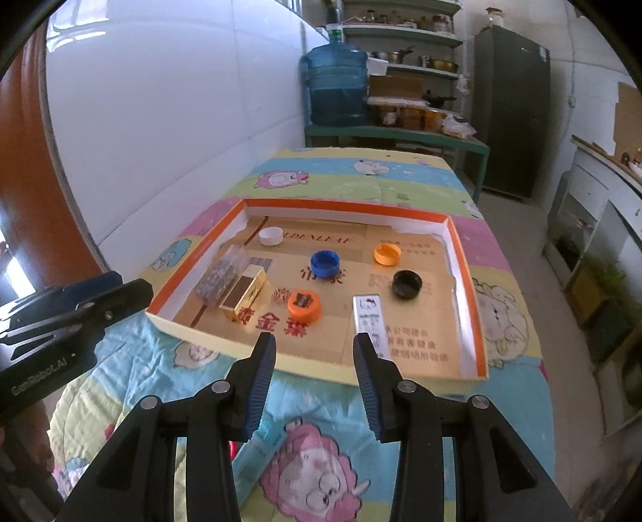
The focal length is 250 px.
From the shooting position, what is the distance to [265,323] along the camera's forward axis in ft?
0.726

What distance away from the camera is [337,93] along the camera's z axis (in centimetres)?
89.9

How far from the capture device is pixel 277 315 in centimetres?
22.8

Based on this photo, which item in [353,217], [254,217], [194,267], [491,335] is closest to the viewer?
[491,335]

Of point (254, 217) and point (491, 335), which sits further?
point (254, 217)

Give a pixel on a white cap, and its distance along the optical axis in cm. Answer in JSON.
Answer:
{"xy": [271, 235], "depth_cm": 30.9}

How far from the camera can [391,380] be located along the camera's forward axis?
8.0 centimetres

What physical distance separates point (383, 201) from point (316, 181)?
14.6 centimetres

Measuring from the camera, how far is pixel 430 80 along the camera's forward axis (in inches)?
62.78

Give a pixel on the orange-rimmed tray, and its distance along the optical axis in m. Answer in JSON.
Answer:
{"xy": [459, 258], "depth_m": 0.243}

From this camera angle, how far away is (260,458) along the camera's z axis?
0.403 ft

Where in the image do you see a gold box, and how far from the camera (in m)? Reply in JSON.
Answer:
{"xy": [244, 295], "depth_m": 0.226}

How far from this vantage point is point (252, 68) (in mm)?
489

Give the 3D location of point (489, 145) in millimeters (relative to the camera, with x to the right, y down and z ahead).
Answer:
(1324, -934, 1472)

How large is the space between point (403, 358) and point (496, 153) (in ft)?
6.895

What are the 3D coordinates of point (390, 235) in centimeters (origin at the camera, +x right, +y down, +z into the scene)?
(9.1, -3.4, 31.8)

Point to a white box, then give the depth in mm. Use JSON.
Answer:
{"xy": [371, 321], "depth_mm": 202}

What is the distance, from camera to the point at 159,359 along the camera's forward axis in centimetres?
18.6

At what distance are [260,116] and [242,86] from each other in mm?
124

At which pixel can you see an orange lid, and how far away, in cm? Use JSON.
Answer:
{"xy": [304, 306], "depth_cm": 21.9}

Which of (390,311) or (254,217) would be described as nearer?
(390,311)

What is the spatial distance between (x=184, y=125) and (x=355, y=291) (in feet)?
1.269

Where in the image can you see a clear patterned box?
(222, 277)
